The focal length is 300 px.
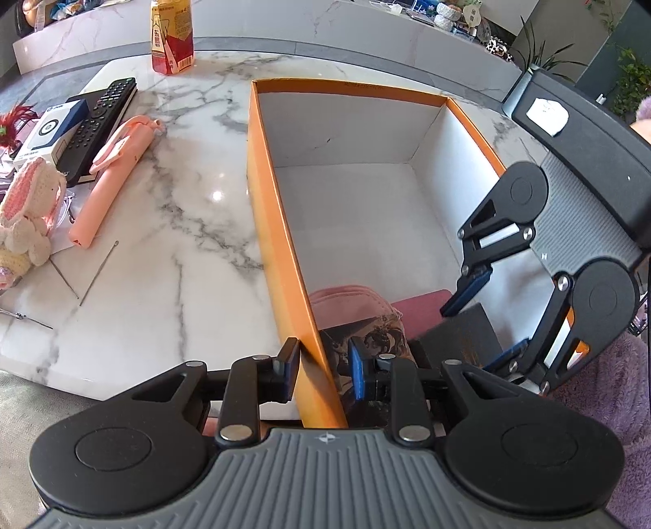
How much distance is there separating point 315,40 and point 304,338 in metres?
1.753

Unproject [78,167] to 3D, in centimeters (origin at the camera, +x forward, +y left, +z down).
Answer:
(25.5, 29.4, -12.9)

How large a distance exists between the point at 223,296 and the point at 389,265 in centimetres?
17.2

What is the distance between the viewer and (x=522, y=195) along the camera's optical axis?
15.5cm

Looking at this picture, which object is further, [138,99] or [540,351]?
[138,99]

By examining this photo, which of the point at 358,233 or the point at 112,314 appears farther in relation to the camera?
the point at 358,233

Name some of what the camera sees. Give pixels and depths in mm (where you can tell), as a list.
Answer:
- black remote (102, 117): 292 mm
- pink folded stick (114, 179): 268 mm
- small white-and-blue carton (52, 126)
- drink bottle (171, 36): 326 mm
- crocheted bunny (28, 212)

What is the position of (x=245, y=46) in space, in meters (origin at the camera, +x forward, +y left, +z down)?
(1.214, 0.418, -1.197)

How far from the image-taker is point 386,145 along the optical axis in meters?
0.351

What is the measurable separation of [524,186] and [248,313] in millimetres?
242

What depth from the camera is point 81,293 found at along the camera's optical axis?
0.233 m

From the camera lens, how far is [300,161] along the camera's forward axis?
0.341 meters

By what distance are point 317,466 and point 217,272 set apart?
0.251 m

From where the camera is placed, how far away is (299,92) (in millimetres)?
255

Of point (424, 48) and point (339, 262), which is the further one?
point (424, 48)

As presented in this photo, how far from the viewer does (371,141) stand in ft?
1.112

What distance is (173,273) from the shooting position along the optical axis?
26.7cm

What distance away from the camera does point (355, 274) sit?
0.305m
